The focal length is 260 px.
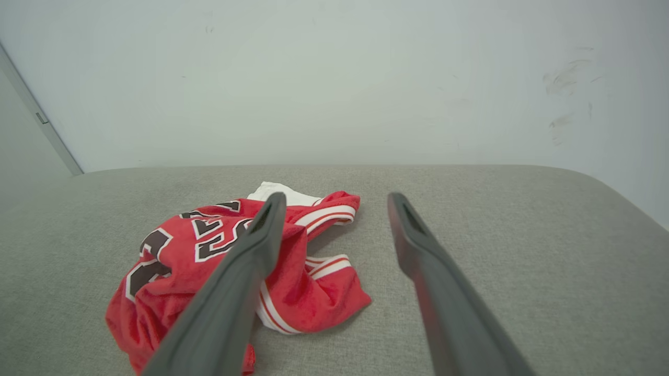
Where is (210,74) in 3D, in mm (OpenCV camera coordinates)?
(-290, -262, 598)

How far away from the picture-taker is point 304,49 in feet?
1.764

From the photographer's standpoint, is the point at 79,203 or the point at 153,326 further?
the point at 79,203

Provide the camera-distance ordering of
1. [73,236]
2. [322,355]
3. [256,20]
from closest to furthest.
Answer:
[322,355], [73,236], [256,20]

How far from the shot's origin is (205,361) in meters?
0.052

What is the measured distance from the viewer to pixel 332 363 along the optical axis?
0.190 m

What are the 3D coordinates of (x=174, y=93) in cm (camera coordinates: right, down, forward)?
(-40.2, -23.1, 63.8)

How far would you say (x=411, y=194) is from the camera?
36.2 cm

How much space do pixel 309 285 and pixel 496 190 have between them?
30.2 centimetres

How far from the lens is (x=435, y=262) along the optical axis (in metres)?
0.072

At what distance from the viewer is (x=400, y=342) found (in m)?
0.198

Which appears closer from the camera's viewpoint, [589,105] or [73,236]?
[73,236]

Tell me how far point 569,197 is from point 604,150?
358 mm

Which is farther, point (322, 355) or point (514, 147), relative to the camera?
point (514, 147)

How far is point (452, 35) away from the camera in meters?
0.482

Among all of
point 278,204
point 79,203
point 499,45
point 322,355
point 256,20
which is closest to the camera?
point 278,204

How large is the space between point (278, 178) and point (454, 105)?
40.6cm

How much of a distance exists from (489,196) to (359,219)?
0.607 feet

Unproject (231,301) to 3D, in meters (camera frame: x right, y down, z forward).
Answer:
(-0.026, 0.030, 0.064)

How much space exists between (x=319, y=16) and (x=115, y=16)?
48.6cm

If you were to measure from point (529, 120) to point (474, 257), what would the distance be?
0.447 meters

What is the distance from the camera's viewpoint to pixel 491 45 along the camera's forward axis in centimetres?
47.9

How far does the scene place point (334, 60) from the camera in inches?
21.21
